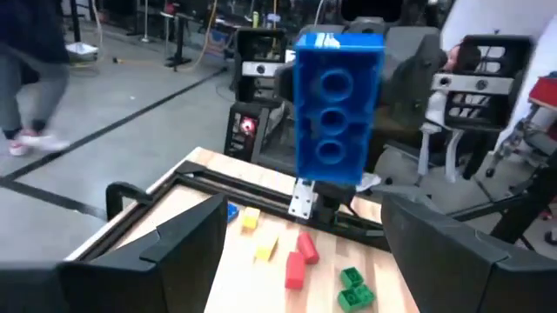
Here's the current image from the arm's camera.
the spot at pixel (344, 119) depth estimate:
11.5cm
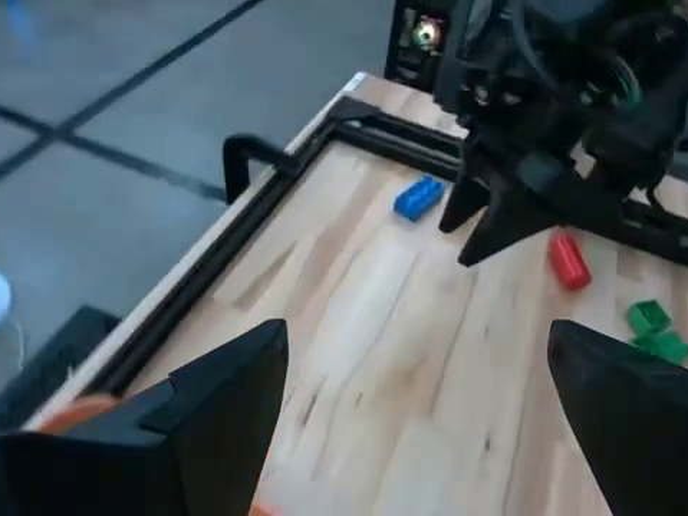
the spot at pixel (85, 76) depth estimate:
219.3cm
